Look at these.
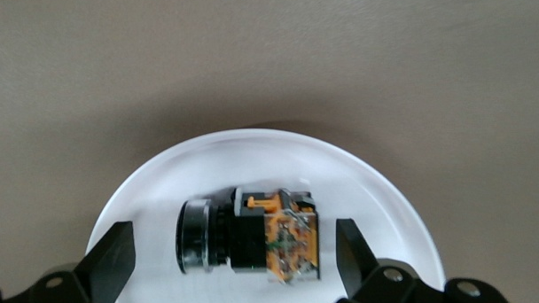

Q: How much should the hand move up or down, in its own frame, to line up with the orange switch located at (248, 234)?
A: Looks like 0.1 cm down.
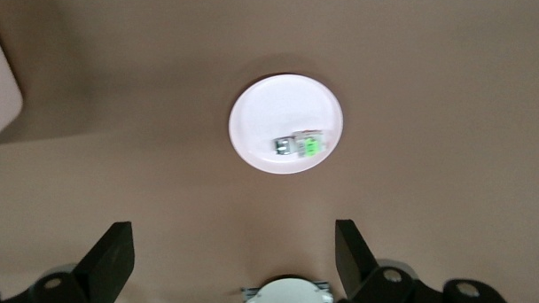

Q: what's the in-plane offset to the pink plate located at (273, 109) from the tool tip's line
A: You'd go 4.1 cm to the right and 0.0 cm up.
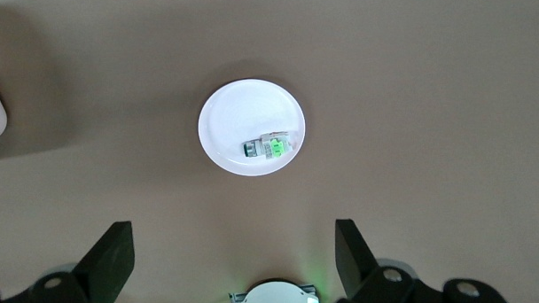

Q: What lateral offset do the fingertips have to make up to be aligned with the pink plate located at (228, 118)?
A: Approximately 3.5 cm to the left.
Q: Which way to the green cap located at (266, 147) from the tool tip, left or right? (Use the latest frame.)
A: Right, I think.
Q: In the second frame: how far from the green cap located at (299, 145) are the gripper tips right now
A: Distance is 41.3 cm.
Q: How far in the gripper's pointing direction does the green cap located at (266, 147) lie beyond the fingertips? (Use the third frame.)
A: 42.6 cm from the fingertips.
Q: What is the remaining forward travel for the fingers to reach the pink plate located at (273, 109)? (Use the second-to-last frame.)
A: That'd be 40.1 cm.
